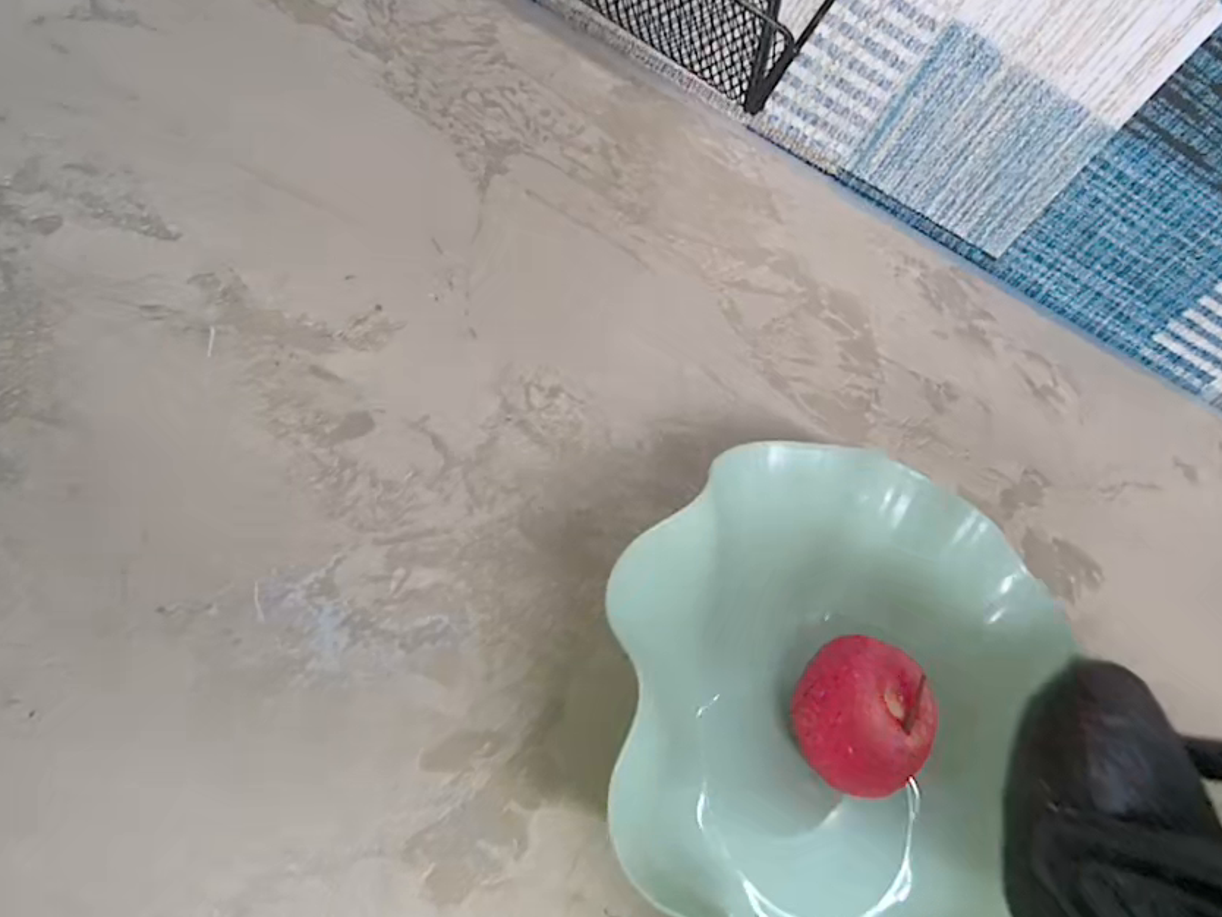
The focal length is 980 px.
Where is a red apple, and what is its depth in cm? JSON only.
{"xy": [868, 718], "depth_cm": 36.0}
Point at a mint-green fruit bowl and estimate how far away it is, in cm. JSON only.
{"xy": [840, 894], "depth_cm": 37.1}
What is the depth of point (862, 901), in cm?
37.4
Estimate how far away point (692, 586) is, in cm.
35.4
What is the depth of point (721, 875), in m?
0.348
